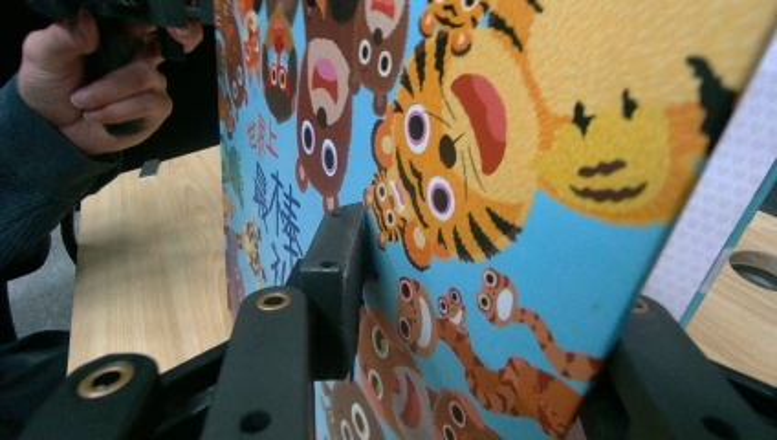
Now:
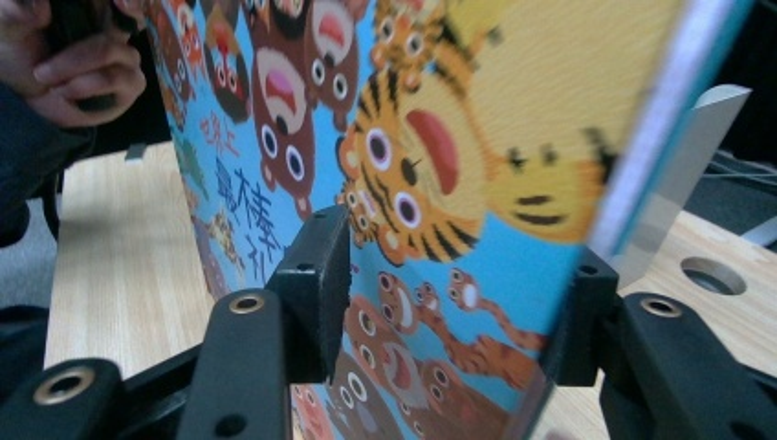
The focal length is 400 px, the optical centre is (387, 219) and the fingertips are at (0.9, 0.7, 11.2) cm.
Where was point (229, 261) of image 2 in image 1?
[253, 273]
